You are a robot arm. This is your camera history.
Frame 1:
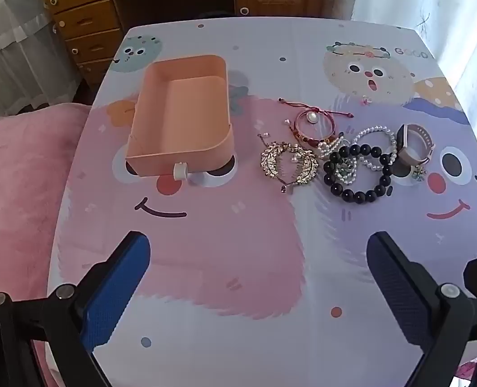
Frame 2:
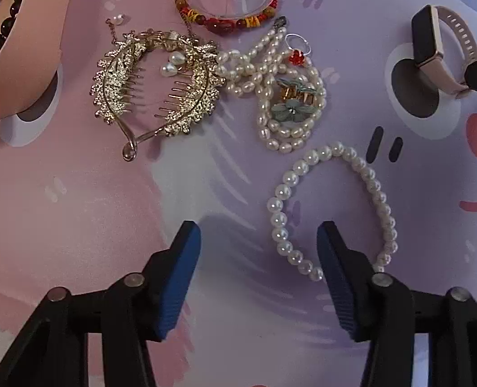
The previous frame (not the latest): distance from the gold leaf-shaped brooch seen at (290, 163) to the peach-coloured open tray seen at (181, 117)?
approx. 17.2 centimetres

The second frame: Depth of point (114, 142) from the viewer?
approx. 13.6 centimetres

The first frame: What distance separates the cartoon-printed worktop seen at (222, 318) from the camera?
approx. 28.3 centimetres

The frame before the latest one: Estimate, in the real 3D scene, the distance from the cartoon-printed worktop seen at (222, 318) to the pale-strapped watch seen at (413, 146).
approx. 35.0 centimetres

